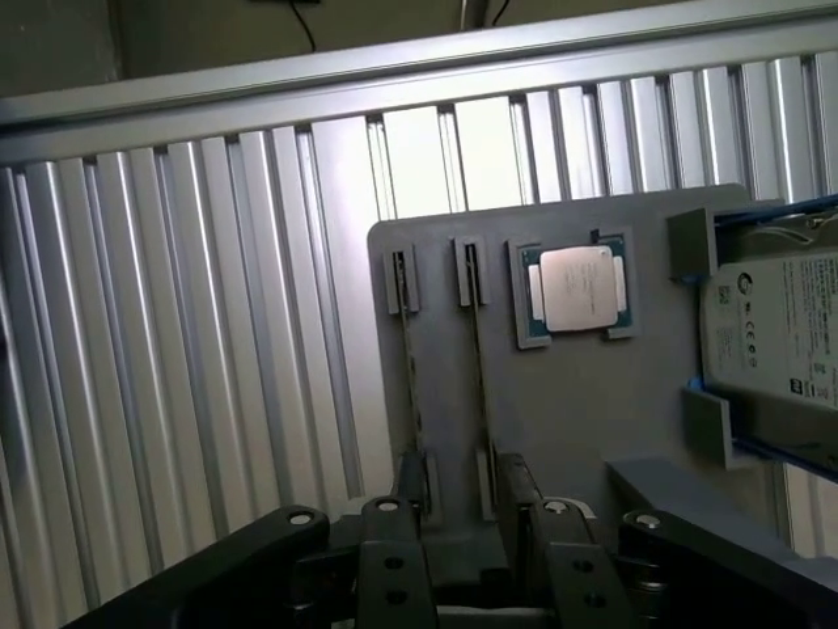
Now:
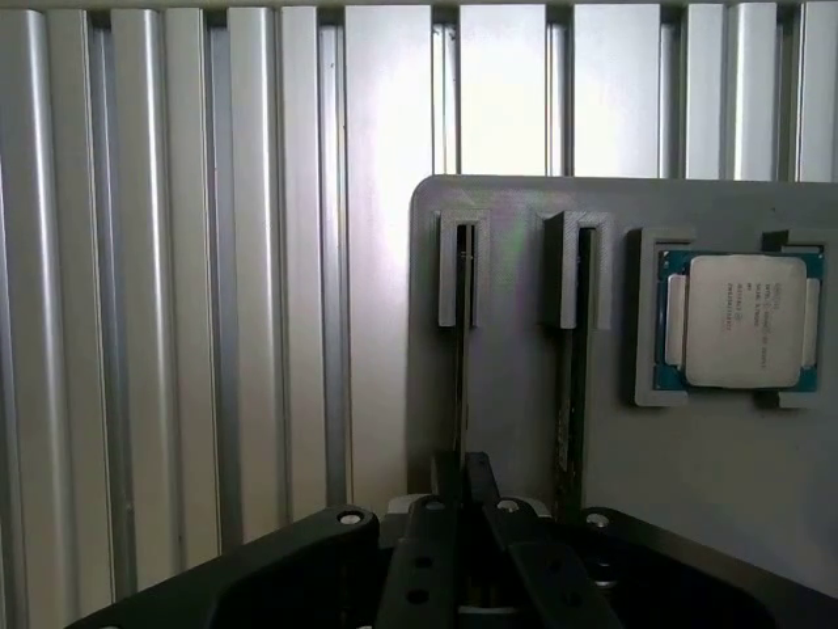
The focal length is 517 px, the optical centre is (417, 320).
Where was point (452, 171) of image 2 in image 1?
[392, 216]
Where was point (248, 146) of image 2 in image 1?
[261, 217]
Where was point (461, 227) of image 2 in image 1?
[394, 253]
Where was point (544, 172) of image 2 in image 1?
[448, 209]
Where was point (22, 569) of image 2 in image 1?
[153, 502]
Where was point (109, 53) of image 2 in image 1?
[167, 170]
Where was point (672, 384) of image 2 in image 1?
[541, 332]
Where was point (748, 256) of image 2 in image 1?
[574, 248]
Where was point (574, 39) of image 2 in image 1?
[457, 122]
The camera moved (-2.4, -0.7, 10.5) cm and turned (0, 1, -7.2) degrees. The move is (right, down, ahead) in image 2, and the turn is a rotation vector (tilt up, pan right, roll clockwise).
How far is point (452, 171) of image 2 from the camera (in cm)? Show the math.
Match in image 1: (392, 216)
Lens distortion: small
With the camera's turn undone = (392, 216) rotated by (0, -1, 7.2) degrees = (396, 213)
Disparity in x = 396 - 452 = -56 px
Pixels from centre = 396 - 417 = -21 px
Depth = (focal length × move right - pixels from centre × move ahead) / disparity = (517 × (-2.4) - (-21) × 10.5) / (-56) = (-1240.8 - (-220.5)) / (-56) = -1020.3 / (-56) = 18.2 cm
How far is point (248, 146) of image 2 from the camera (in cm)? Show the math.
Match in image 1: (261, 217)
Lens distortion: small
With the camera's turn undone = (261, 217) rotated by (0, -1, 7.2) degrees = (265, 197)
Disparity in y = 197 - 146 = 51 px
Pixels from centre = 197 - 320 = -123 px
Depth = (focal length × move down - pixels from centre × move ahead) / disparity = (517 × (-0.7) - (-123) × 10.5) / 51 = (-361.9 - (-1291.5)) / 51 = 929.6 / 51 = 18.2 cm
